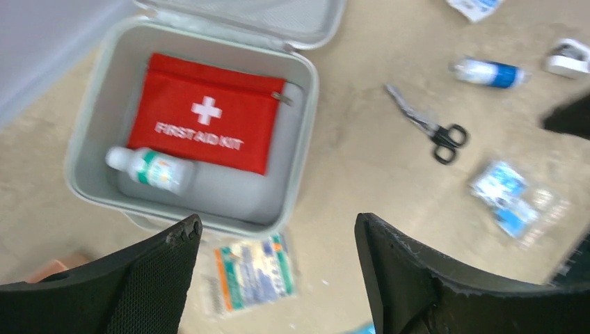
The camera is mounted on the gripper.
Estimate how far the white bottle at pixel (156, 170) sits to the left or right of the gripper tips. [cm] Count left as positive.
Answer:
16.5
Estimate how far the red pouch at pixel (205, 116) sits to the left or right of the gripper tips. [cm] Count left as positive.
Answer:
11.7
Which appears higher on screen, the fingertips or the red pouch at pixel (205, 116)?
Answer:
the red pouch at pixel (205, 116)
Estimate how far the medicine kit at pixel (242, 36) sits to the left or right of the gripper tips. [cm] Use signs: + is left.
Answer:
5.9
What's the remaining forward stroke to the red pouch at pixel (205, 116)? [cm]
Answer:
23.9
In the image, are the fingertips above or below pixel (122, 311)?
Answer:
above
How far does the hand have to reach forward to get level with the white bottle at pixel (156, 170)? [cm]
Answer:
16.2
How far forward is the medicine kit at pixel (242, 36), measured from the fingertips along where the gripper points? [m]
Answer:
0.271
